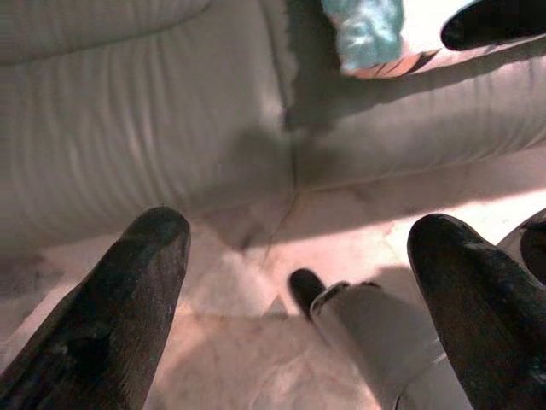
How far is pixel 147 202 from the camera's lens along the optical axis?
40.5 cm

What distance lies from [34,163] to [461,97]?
477 mm

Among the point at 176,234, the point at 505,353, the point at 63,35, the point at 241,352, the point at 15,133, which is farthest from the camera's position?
the point at 241,352

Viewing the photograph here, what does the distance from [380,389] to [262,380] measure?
0.558m

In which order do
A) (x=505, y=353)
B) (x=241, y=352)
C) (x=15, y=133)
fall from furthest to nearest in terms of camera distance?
(x=241, y=352) > (x=15, y=133) > (x=505, y=353)

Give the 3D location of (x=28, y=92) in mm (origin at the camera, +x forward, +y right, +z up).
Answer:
(391, -288, 128)

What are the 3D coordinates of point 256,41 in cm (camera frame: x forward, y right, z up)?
(40.3, -2.6, 19.1)

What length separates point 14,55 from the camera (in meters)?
0.428

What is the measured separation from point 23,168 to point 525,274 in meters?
0.451

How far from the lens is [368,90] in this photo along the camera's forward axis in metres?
0.378

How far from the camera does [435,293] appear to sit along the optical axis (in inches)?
3.43

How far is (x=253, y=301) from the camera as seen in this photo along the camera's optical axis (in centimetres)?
74.1

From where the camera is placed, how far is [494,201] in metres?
0.771

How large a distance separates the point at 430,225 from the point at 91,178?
0.382 m

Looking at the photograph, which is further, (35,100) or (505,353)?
(35,100)

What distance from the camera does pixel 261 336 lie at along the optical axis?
724 mm

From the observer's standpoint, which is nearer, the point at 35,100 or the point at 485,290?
the point at 485,290

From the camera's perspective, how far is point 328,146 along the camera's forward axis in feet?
1.301

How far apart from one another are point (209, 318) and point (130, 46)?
545 millimetres

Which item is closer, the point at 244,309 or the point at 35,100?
the point at 35,100

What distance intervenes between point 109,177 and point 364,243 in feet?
1.784

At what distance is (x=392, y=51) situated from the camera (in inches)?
11.51

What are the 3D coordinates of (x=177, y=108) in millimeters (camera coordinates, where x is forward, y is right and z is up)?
(381, -113, 106)
